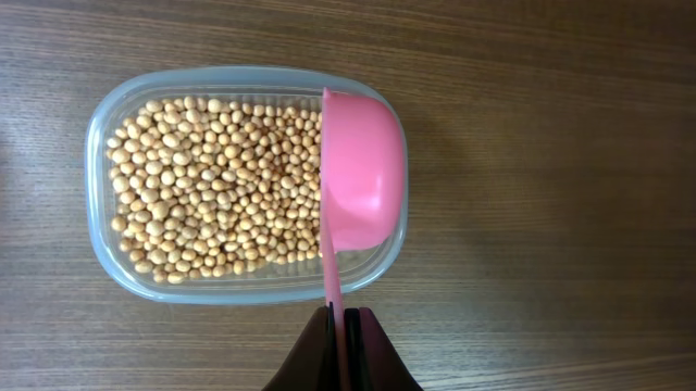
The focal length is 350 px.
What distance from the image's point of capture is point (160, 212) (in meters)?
0.17

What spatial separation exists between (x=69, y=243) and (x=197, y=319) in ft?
0.32

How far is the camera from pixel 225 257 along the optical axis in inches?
7.62

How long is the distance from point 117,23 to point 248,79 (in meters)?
0.12

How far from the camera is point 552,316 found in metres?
0.30

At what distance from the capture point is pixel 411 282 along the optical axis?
0.902 feet

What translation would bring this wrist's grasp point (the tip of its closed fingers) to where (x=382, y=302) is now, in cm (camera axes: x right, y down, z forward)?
(2.9, 4.8, 17.7)

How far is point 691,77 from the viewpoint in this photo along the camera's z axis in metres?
0.30

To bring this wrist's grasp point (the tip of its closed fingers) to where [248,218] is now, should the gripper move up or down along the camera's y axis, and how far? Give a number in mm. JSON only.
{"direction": "up", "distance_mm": 21}

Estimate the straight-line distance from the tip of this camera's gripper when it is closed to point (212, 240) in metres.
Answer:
0.12

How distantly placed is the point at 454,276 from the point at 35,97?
31.7 centimetres

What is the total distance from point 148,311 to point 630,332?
401mm

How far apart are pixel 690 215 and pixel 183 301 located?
1.365 feet

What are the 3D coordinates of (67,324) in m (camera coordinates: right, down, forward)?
(-0.187, 0.087, 0.236)

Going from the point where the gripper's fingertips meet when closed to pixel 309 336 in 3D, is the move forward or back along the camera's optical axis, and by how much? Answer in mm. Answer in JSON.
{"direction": "back", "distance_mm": 21}

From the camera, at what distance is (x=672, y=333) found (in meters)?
0.32

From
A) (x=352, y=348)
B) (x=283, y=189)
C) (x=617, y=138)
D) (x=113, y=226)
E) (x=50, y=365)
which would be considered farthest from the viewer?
(x=617, y=138)

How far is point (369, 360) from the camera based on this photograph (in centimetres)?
6.5

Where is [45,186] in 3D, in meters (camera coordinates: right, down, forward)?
(-0.195, -0.006, 0.227)

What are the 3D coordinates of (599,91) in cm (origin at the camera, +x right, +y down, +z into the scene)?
(21.2, -8.6, 29.0)

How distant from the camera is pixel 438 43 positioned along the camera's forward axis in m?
0.27

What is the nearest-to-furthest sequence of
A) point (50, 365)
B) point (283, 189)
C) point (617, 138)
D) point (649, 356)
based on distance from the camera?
point (283, 189), point (50, 365), point (617, 138), point (649, 356)

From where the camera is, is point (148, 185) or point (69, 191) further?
point (69, 191)

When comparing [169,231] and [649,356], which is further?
[649,356]

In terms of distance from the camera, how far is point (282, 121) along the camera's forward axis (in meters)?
0.21

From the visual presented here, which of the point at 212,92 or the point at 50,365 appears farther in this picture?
the point at 50,365

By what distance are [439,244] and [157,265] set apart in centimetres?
19.6
